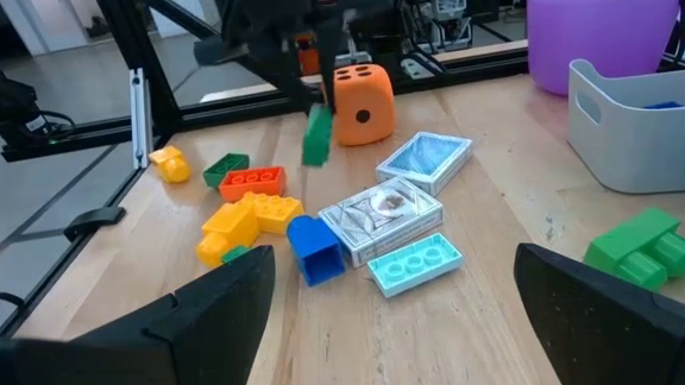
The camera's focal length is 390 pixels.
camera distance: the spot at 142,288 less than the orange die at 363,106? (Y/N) Y
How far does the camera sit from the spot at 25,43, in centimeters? I'd say 478.0 cm.
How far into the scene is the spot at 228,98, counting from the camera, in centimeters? It's roughly 67.0 cm from the lens.
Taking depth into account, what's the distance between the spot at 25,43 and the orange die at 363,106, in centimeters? Somewhere around 604.7 cm.
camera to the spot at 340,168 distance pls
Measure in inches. I'd say 17.4 in.
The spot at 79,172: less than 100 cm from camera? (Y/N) N
